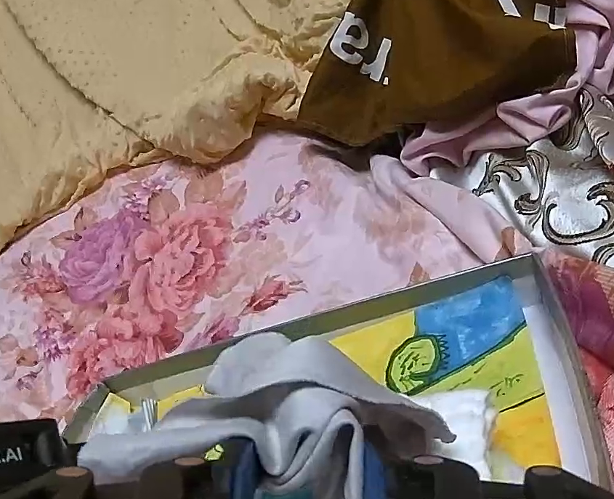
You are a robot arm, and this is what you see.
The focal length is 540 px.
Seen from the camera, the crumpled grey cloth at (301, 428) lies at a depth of 13.4 cm.
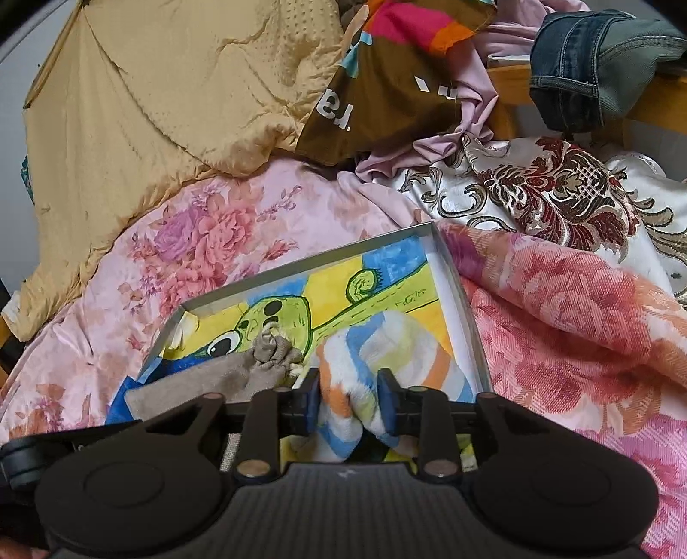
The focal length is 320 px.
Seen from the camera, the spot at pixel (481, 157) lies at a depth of 31.3 cm.
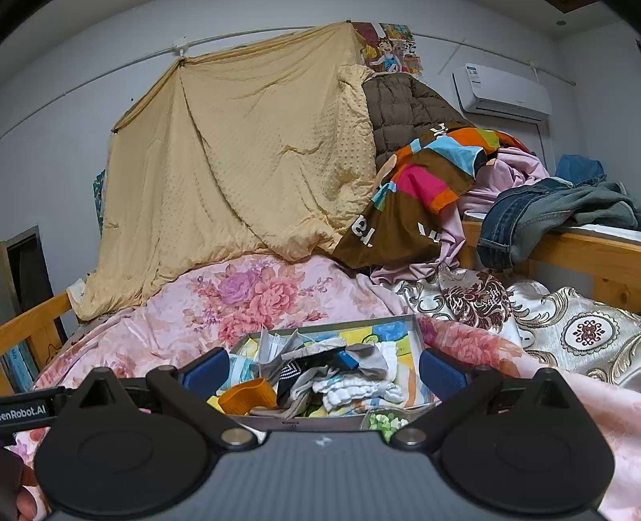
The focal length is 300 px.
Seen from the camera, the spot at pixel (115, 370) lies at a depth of 42.9 cm.
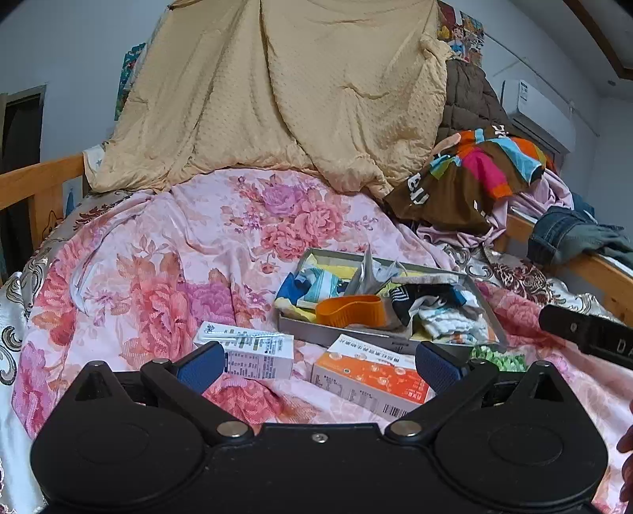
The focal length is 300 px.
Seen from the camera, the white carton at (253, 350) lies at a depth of 30.6 cm.
